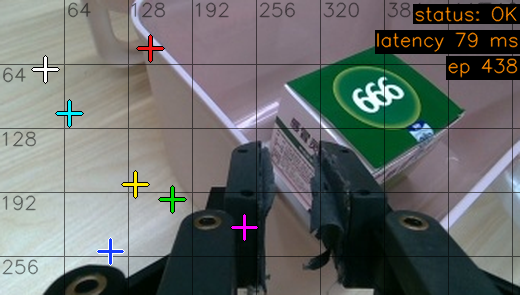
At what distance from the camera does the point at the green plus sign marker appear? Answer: About 23.3 cm.
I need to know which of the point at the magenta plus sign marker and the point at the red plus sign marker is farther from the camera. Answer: The point at the red plus sign marker.
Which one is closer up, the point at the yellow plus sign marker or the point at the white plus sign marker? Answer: The point at the yellow plus sign marker.
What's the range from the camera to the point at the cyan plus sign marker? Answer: About 26.7 cm.
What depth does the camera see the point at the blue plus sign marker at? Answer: About 20.8 cm.
